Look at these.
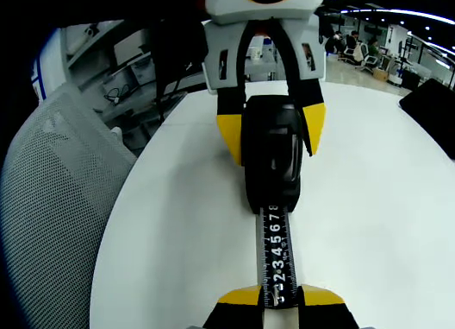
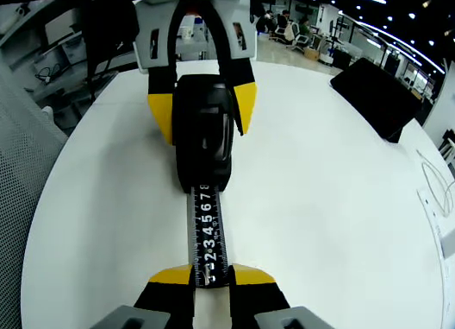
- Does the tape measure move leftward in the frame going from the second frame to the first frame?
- no
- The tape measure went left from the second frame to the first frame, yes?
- no
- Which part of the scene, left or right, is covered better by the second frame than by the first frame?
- right
